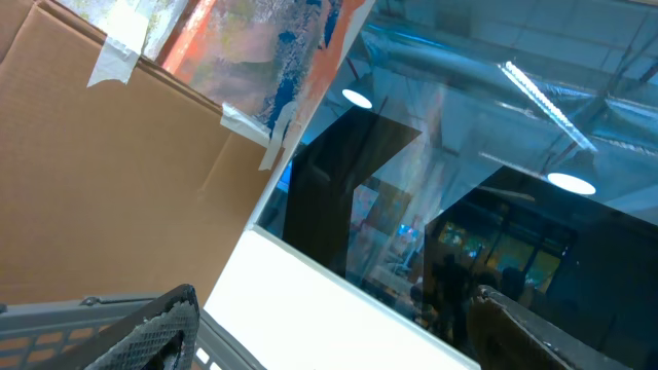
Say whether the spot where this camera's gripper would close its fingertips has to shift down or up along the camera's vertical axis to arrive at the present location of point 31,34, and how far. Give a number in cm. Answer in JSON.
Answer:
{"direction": "up", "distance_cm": 20.8}

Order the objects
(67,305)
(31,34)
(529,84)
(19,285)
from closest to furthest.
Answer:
1. (31,34)
2. (67,305)
3. (19,285)
4. (529,84)

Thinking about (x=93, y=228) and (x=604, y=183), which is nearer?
(x=93, y=228)

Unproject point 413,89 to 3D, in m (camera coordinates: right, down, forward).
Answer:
(0.215, -0.249, 0.869)

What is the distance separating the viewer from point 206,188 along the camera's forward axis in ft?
2.36

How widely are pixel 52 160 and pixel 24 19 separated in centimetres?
17.6

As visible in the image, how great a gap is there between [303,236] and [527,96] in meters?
0.65

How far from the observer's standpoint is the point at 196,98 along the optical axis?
1.978 feet

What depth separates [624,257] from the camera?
0.67 metres

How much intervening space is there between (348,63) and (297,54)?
211 millimetres

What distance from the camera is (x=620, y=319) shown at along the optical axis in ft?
2.16

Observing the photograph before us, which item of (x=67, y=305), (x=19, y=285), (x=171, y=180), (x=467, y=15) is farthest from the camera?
(x=467, y=15)

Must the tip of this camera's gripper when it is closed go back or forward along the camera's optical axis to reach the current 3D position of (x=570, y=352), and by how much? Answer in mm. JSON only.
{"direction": "back", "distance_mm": 36}

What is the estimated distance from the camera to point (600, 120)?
71.3 centimetres

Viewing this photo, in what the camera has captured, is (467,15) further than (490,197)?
Yes

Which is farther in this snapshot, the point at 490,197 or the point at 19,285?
the point at 490,197

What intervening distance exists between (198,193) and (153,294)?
23.4 centimetres

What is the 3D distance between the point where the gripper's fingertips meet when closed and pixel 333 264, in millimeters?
791

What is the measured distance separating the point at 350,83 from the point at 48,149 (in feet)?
2.30

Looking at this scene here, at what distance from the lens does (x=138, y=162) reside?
0.56 m

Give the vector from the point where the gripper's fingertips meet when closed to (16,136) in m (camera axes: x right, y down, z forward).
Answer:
(-0.388, -0.095, 0.313)

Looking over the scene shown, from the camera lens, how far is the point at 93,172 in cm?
50.2

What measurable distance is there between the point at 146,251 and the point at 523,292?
791 mm

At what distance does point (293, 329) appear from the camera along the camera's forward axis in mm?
841

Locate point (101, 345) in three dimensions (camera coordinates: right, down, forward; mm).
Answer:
(-43, 30, 61)

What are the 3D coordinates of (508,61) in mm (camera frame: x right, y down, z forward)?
(425, -299, 796)

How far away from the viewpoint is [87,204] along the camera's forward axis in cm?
51.6
